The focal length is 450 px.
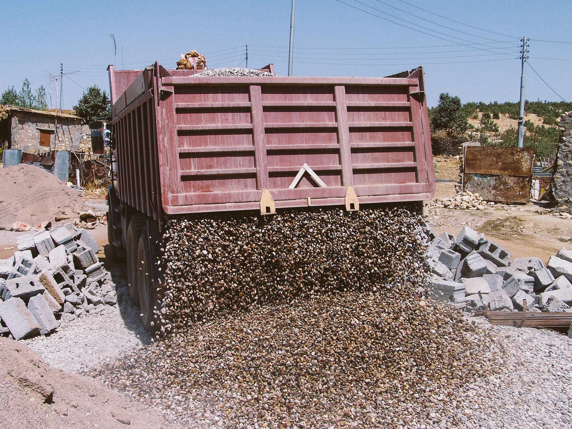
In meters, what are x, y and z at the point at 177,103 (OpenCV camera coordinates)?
(-1.11, -1.14, 4.63)

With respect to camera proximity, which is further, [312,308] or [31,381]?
[312,308]

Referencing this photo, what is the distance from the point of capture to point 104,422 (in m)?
3.44

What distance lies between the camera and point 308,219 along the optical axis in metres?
4.84

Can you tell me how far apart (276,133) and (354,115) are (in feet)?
3.08

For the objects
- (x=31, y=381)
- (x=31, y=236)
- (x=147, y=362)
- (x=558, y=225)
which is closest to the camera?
(x=31, y=381)

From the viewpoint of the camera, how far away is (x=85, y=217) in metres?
15.1

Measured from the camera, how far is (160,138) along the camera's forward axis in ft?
14.9

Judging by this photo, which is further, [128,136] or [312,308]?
[128,136]

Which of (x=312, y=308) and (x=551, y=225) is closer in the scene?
(x=312, y=308)

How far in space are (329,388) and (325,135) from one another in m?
2.63

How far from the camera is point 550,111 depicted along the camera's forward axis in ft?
164

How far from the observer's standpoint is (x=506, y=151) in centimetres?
1526

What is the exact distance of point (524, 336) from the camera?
504cm

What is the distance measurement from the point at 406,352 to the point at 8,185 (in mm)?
16490

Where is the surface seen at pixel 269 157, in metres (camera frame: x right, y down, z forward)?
(-0.17, -0.61, 4.85)

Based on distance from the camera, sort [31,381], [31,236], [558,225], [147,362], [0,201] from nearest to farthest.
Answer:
[31,381] → [147,362] → [31,236] → [558,225] → [0,201]

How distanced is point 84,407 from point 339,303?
258cm

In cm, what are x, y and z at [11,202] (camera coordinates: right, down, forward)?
(-940, -41, 1553)

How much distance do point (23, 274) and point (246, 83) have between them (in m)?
4.50

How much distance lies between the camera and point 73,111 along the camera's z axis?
37.8 metres

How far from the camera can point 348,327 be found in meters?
4.54

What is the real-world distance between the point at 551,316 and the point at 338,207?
2.93 metres
